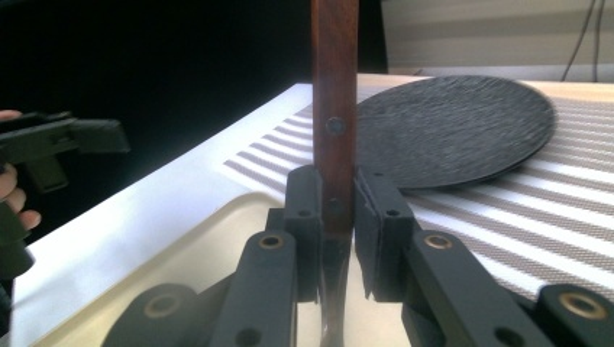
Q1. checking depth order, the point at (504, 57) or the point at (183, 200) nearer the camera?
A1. The point at (183, 200).

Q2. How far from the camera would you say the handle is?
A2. About 86 mm.

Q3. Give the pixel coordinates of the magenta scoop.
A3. I don't see the magenta scoop anywhere in the frame.

